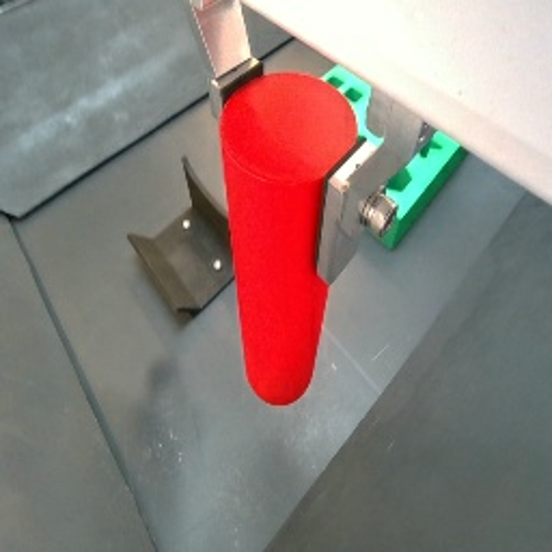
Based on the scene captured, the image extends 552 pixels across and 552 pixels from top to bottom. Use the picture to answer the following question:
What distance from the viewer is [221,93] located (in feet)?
0.433

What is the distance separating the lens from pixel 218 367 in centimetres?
39.8

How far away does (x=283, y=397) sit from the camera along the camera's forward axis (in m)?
0.218

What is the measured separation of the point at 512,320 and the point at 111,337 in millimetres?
450

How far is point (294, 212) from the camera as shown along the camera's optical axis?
4.49 inches

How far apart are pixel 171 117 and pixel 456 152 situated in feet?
1.550

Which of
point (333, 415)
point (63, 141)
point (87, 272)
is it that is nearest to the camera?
point (333, 415)

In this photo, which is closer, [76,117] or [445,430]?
[445,430]

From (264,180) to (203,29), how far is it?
5.3 centimetres

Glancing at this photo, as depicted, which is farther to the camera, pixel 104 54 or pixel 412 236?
pixel 104 54

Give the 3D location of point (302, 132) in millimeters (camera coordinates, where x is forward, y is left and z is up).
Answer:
(116, -11, 37)

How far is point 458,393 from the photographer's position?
1.002ft

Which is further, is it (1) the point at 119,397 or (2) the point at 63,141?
(2) the point at 63,141

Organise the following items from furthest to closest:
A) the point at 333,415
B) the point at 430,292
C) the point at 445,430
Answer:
the point at 430,292, the point at 333,415, the point at 445,430

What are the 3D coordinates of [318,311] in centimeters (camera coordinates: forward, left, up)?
(16.8, -2.4, -1.3)

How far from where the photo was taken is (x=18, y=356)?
1.190 feet

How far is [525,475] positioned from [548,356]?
9.4 cm

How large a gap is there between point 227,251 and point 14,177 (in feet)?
1.147

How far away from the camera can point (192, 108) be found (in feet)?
2.047

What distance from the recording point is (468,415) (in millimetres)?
282

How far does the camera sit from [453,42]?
0.062 meters

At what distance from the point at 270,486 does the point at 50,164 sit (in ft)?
1.622

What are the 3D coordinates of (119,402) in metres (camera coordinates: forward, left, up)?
(0.384, 0.172, -0.109)
